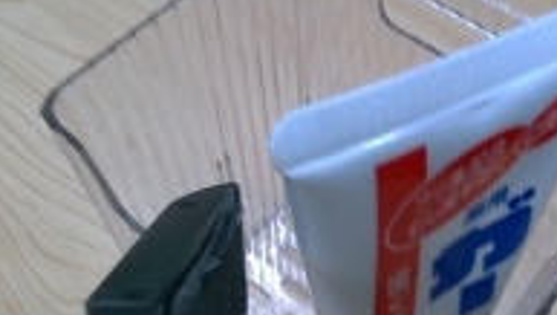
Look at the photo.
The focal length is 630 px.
Q1. Can you tell how far the spot at (116, 180) is from the camera?
A1. 0.170 metres

Q2. Estimate the distance between the camera and the spot at (269, 290).
A2. 0.230 metres

Q3. the depth at the spot at (515, 4)?
A3. 0.335 metres

Q4. Compute the depth of the spot at (284, 76) in camera coordinates.
A4. 0.204 metres

